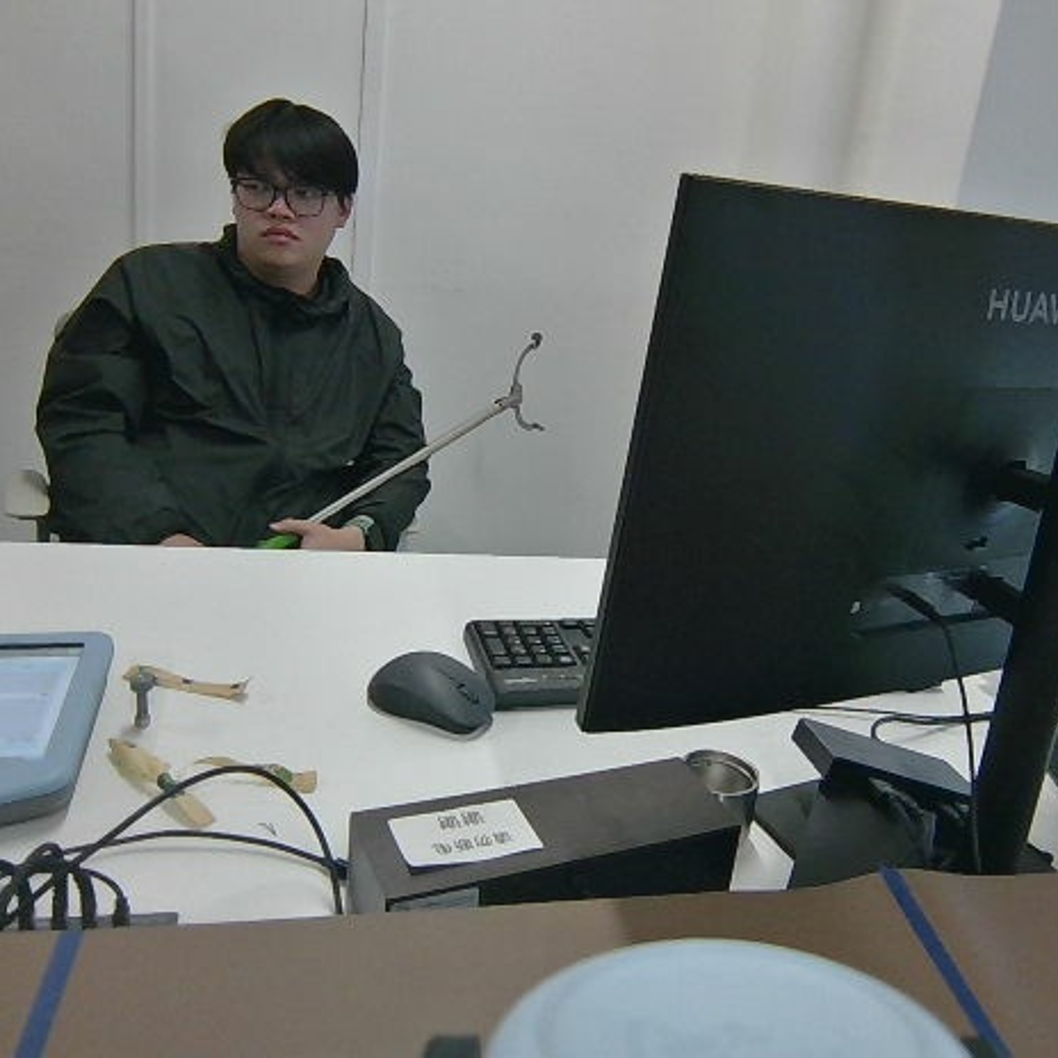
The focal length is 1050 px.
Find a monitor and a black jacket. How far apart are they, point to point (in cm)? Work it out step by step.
Monitor: pixel (865, 363), depth ≈ 58.3 cm
Black jacket: pixel (215, 407), depth ≈ 153.3 cm
Offset across the image ≈ 72.3 cm
Depth offset = 153.3 - 58.3 = 95.0 cm
Distance = √(offset across the image² + depth offset²) = √(72.3² + 95.0²) = 119.4 cm
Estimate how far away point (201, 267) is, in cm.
158.5
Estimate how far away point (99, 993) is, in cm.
43.1
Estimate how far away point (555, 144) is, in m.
2.246
